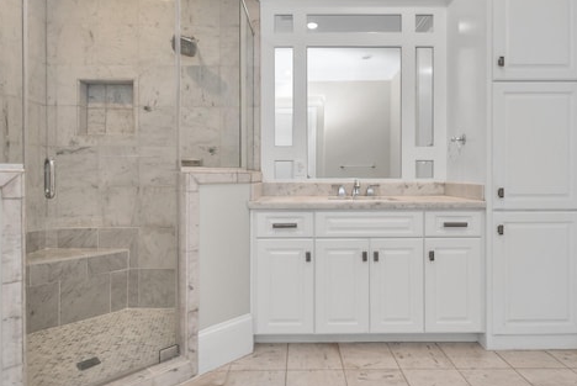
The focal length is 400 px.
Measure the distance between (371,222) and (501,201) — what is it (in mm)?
782

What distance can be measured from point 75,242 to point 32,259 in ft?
1.46

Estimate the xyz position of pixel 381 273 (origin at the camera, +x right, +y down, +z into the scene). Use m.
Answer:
(0.57, 0.49, 2.44)

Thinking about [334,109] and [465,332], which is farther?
[334,109]

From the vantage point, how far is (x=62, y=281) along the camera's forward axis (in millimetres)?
2692

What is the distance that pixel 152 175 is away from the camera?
107 inches

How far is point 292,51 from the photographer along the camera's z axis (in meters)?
2.96

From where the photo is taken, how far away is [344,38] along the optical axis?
292cm

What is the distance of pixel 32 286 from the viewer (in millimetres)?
2395

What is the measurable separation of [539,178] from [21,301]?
8.74 feet

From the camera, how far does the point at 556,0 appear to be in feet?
7.30

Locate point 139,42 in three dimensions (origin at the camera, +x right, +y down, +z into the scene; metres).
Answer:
(-1.00, -1.02, 2.71)

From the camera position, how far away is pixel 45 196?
2412mm

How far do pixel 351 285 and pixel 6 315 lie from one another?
1689 mm

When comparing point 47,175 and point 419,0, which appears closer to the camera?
point 47,175

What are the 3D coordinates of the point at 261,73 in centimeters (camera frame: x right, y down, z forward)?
(-20, -91, 298)

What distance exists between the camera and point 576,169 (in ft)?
7.46

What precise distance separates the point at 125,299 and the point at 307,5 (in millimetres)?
2481

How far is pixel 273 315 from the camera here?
97.8 inches

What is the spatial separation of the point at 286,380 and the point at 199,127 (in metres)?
1.49

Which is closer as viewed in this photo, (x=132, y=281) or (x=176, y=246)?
(x=176, y=246)
